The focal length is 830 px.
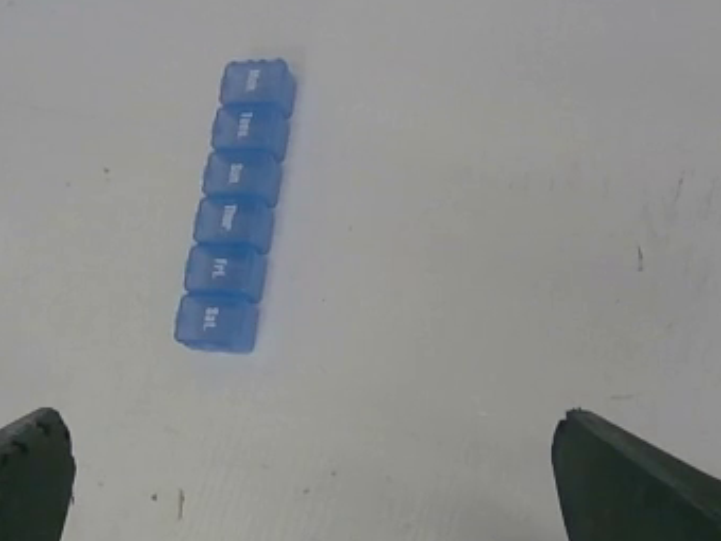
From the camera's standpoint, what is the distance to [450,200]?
0.445m

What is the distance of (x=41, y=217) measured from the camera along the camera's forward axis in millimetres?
519

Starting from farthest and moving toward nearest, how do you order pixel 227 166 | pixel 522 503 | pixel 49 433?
pixel 227 166 > pixel 522 503 > pixel 49 433

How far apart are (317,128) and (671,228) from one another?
20.1 cm

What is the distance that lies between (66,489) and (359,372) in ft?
0.942

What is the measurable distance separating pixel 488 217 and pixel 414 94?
8.9 centimetres

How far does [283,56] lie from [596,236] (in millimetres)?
220

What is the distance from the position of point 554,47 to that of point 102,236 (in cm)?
28.3

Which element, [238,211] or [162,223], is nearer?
[238,211]

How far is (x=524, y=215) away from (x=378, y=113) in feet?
0.347

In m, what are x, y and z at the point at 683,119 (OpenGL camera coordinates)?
(0.161, 0.075, -0.426)

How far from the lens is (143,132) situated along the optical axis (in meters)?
0.519

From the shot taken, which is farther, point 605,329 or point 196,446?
point 196,446

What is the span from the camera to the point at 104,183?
514mm

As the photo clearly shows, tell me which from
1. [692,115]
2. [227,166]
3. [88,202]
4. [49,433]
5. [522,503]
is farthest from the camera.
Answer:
[88,202]

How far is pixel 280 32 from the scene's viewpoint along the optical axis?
516 millimetres

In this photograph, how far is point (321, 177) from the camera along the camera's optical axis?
473mm

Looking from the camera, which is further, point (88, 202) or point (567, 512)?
point (88, 202)

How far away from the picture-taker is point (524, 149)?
0.444 metres

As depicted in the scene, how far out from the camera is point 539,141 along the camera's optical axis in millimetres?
444

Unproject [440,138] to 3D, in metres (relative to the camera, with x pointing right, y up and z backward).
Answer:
(0.043, 0.071, -0.460)

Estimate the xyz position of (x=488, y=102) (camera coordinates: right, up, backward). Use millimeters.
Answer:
(69, 90, -459)

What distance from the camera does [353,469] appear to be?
40.9 cm
